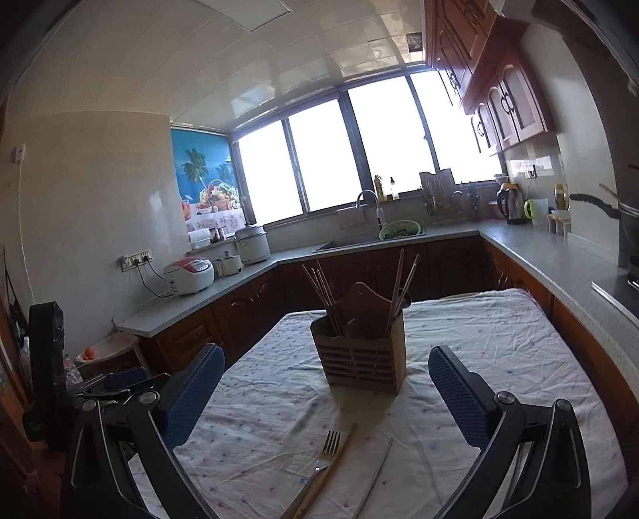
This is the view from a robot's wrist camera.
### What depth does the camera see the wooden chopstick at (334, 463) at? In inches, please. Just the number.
10.4

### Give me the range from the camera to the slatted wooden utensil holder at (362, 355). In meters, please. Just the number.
0.386

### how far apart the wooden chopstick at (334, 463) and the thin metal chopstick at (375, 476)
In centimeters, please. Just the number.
6.2

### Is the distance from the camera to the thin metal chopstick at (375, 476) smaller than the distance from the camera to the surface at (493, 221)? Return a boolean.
True

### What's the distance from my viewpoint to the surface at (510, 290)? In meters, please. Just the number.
0.571

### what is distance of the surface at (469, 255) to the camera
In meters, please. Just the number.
1.312

